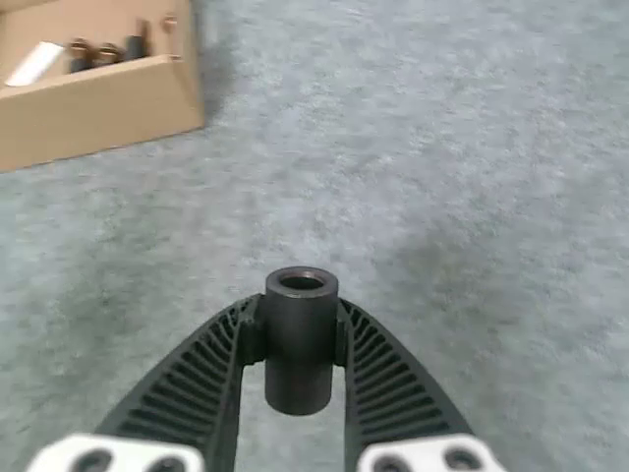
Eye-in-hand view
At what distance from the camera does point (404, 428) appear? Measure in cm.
Approximately 8.5 centimeters.
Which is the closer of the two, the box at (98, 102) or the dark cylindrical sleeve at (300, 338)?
The dark cylindrical sleeve.
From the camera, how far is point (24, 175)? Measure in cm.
Approximately 32.7 centimeters.
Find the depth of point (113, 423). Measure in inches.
Approximately 3.2 inches.
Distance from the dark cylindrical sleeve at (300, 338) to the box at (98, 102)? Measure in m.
Approximately 0.245 meters.
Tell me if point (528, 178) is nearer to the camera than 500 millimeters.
Yes.
